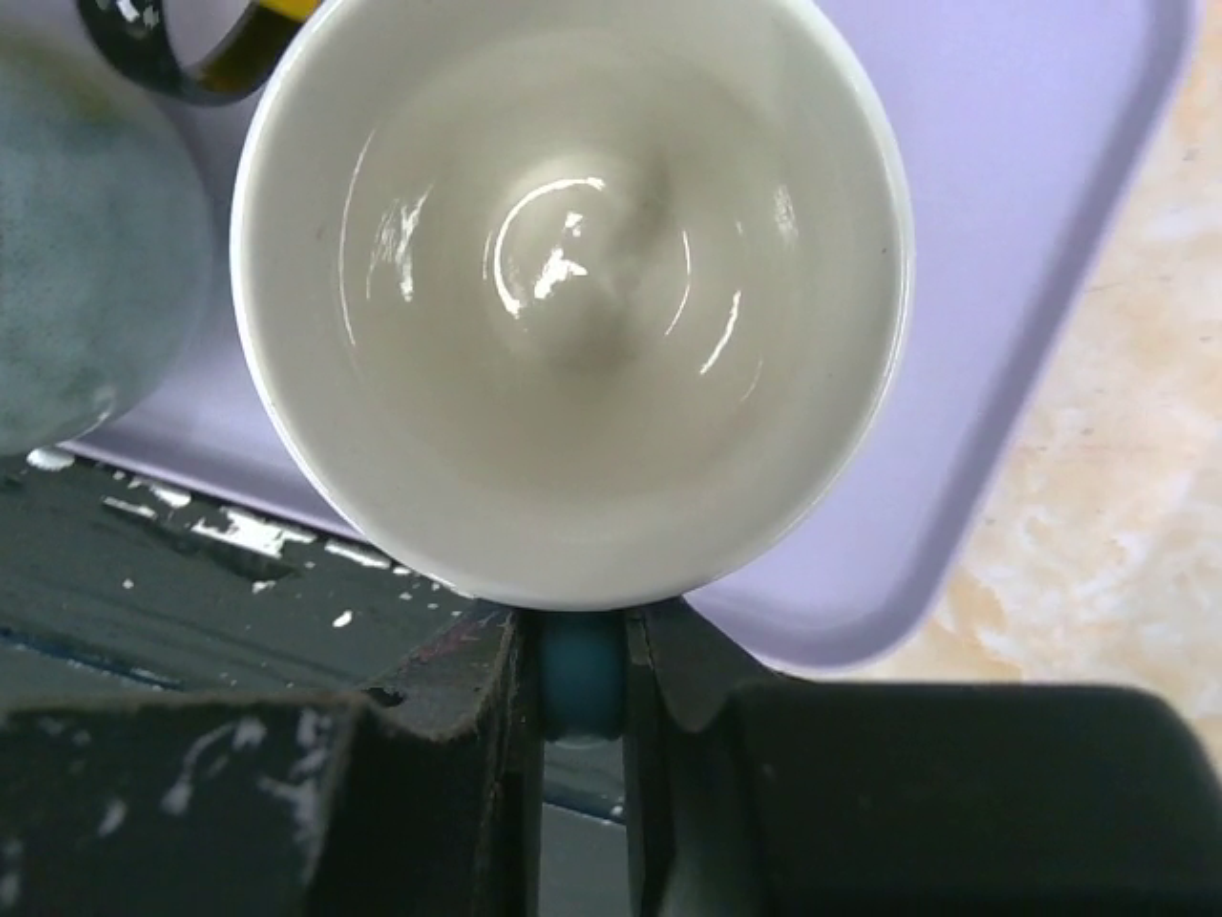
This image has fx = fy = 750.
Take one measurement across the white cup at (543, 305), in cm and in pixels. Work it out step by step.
Real span ≈ 8.3 cm
Edges: (237, 305), (905, 305)
Apparent span = 905 − 237 = 668 px
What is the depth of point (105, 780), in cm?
3.2
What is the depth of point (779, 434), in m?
0.108
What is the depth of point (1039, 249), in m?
0.211
